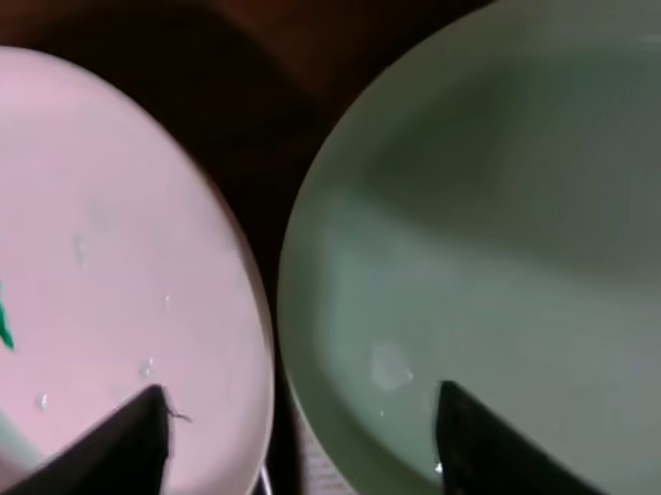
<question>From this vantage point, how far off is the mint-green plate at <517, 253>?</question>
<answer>Roughly 0.148 m.</answer>
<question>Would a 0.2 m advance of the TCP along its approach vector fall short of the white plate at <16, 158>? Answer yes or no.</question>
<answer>No.</answer>
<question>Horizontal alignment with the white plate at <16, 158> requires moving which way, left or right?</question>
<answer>Left.</answer>
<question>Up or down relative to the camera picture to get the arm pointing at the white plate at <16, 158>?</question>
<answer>Up.</answer>
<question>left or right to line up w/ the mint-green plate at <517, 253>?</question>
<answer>Right.</answer>
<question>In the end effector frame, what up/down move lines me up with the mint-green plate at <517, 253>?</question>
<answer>0.010 m up.</answer>
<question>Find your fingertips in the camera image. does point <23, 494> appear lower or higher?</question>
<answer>Lower.</answer>
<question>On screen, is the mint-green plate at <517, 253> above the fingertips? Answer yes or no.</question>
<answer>Yes.</answer>
